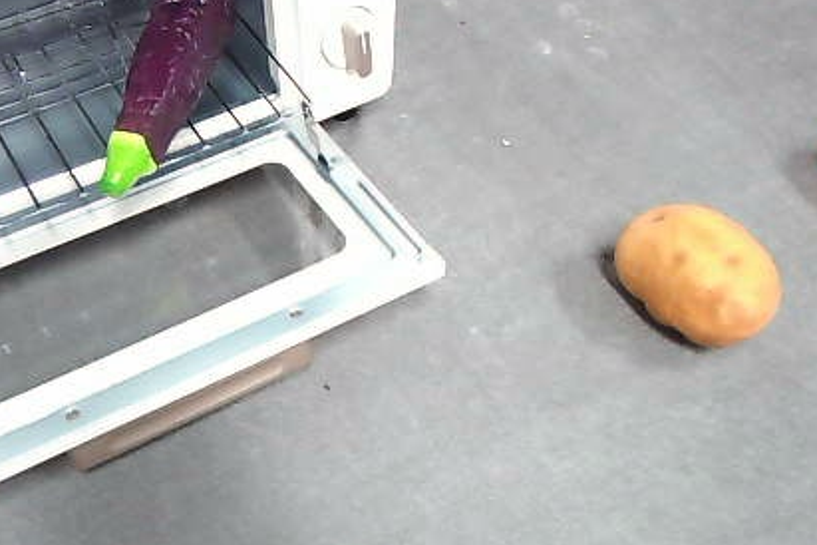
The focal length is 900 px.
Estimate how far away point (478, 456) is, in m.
0.468
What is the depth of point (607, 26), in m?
0.663
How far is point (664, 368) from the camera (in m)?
0.496
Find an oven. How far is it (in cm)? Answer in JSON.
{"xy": [352, 6], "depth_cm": 51.6}
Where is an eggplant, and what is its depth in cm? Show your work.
Pixel: (173, 62)
Endpoints: (131, 63), (203, 91)
Apparent size = √((203 - 131)² + (91 - 63)²) = 77 px
Actual size ≈ 4.0 cm
Depth = focal length · actual size / apparent size = 900 · 4.0 / 77 = 46.8 cm
